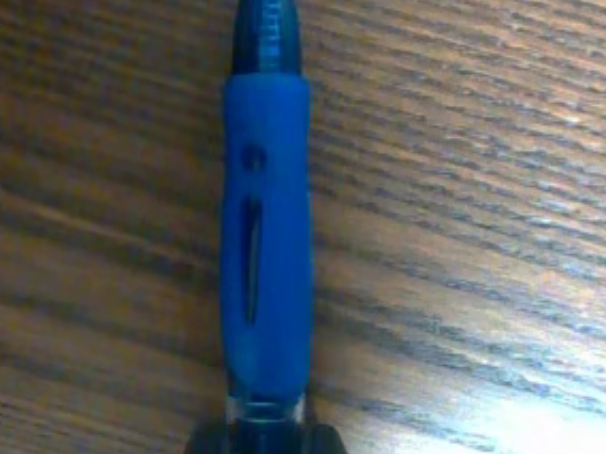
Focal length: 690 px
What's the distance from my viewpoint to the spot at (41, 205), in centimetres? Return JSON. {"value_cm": 9.5}
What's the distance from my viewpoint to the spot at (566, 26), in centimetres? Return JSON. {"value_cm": 9.4}
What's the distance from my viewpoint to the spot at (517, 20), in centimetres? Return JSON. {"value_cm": 9.4}
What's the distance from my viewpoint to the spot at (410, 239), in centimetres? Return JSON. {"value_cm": 9.7}
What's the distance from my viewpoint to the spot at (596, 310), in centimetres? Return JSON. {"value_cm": 9.9}
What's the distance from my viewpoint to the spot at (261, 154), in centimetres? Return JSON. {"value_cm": 8.7}
